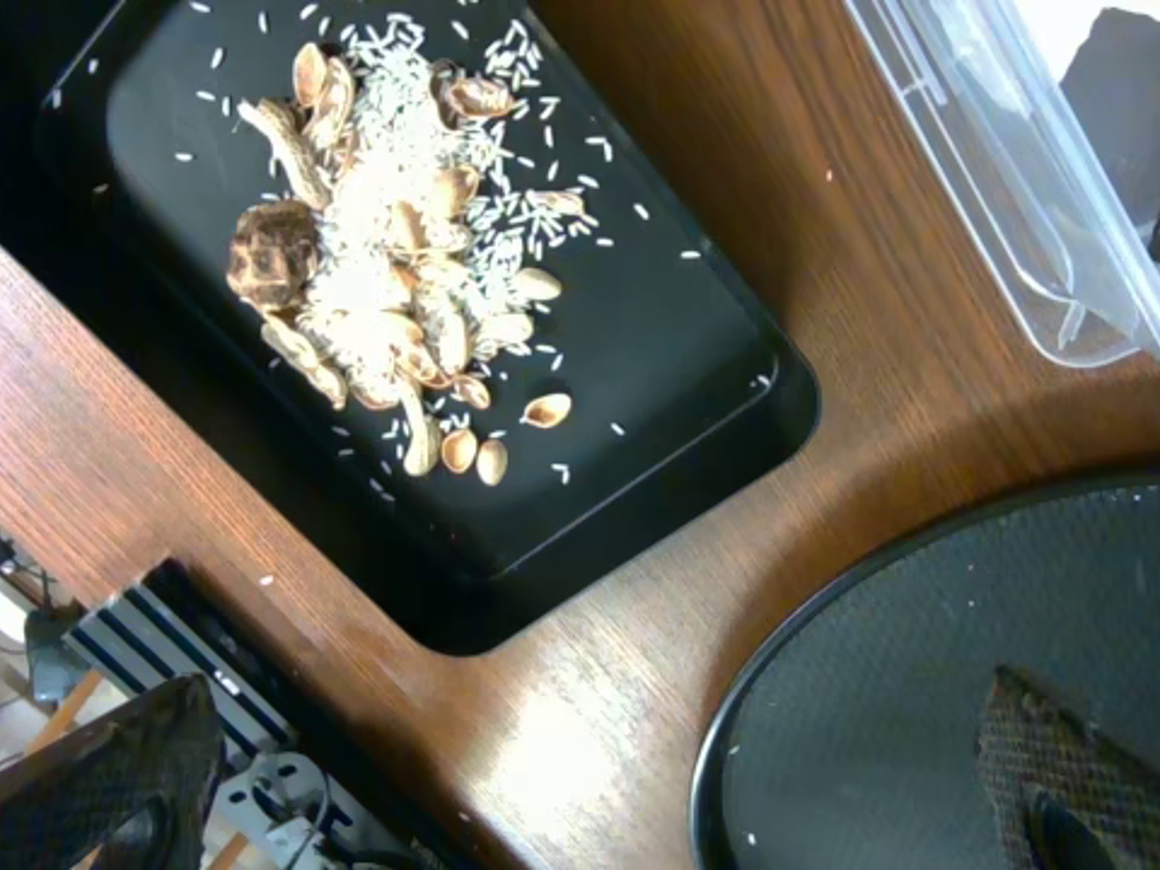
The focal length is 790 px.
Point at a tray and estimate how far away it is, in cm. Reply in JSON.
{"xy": [467, 554], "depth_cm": 34.0}
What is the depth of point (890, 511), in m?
0.32
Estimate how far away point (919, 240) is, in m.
0.27
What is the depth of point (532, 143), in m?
0.27
